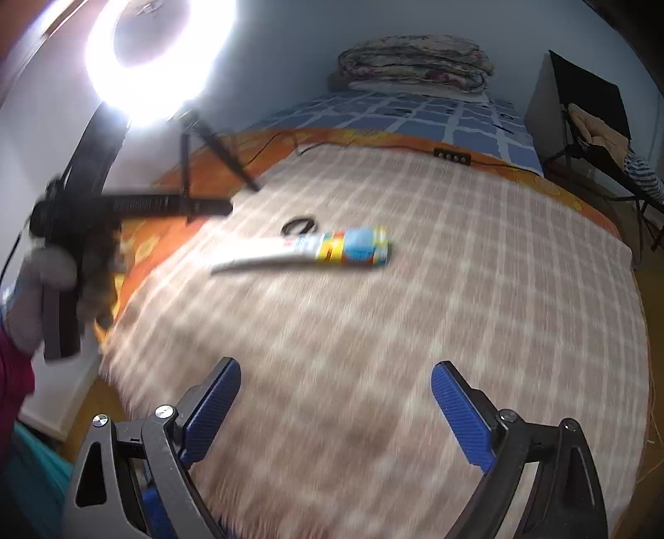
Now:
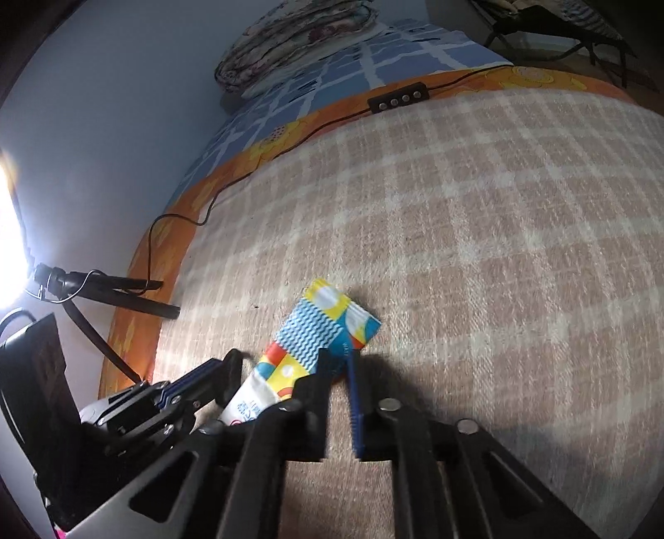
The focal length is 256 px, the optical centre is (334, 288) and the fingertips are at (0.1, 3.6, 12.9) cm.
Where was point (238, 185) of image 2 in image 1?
[335, 147]
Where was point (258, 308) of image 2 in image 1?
[328, 205]
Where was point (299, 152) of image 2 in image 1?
[383, 152]
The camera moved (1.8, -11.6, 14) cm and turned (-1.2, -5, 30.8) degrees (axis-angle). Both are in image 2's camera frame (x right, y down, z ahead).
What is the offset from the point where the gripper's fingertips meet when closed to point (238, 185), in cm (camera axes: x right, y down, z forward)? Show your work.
Same point in image 1: (335, 147)
Lens distortion: significant, but it mostly cancels in the depth
With the camera's turn undone = (335, 147) rotated by (1.2, 5, -30.8) degrees = (282, 155)
Parallax in x = 282 - 238 = 44 px
Pixels from centre = 282 - 334 = -52 px
Depth = (focal length * move right - pixels from centre * move ahead) / parallax = (256 * 1.8 - (-52) * 14) / 44 = (460.8 - (-728)) / 44 = 1188.8 / 44 = 27.0 cm
Right of the camera: about -11.3 cm
Down from the camera: about -12.2 cm
Offset = (right, down, depth) - fingertips = (-11.3, -12.2, 27.0) - (0.1, 3.6, 12.9) = (-11.4, -15.8, 14.1) cm
Between the fingers? no
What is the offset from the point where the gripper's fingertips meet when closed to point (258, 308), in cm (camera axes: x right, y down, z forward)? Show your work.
Same point in image 1: (328, 205)
Lens distortion: small
With the camera's turn undone = (328, 205) rotated by (1.2, 5, -30.8) degrees = (306, 209)
Parallax in y = 209 - 308 = -99 px
Pixels from centre = 209 - 288 = -79 px
Depth = (focal length * move down - pixels from centre * move ahead) / parallax = (256 * (-11.6) - (-79) * 14) / (-99) = (-2969.6 - (-1106)) / (-99) = -1863.6 / (-99) = 18.8 cm
Right of the camera = (x - centre x) * depth / focal length = (258 - 334) * 18.8 / 256 = -5.6 cm
Down from the camera = (y - centre y) * depth / focal length = (308 - 288) * 18.8 / 256 = 1.5 cm
Offset = (right, down, depth) - fingertips = (-5.6, 1.5, 18.8) - (0.1, 3.6, 12.9) = (-5.7, -2.1, 5.9) cm
Between the fingers? no
